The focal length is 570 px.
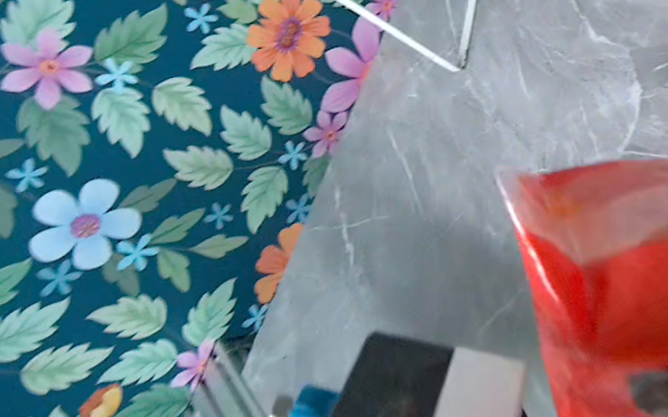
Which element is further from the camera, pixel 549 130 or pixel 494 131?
pixel 494 131

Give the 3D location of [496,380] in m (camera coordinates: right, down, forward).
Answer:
(0.042, 0.043, 0.151)

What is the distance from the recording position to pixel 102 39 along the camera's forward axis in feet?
2.17

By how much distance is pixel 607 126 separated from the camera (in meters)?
0.38

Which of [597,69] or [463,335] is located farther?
[463,335]

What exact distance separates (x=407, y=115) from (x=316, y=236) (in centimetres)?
17.0

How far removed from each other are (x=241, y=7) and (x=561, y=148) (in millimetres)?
433

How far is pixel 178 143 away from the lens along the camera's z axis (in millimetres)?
720

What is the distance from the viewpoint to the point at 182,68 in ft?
2.29

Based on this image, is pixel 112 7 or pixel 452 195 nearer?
pixel 452 195

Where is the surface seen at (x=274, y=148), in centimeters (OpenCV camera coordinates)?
(-6.5, -7.2, 76.4)

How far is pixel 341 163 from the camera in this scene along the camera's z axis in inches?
26.84

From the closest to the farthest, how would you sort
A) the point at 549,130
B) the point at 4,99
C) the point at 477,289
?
1. the point at 549,130
2. the point at 477,289
3. the point at 4,99

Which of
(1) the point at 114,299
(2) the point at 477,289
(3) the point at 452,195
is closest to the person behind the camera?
(2) the point at 477,289

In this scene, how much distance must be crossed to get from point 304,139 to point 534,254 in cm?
68.8

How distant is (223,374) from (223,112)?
282mm

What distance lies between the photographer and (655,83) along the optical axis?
0.35 metres

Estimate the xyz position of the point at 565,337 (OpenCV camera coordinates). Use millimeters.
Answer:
(42, 23, 102)

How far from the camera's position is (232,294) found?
31.61 inches

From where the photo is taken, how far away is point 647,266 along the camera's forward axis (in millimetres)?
89

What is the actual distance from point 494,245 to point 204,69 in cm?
40.6

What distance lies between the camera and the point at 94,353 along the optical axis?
75.8cm

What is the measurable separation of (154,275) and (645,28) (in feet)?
1.95
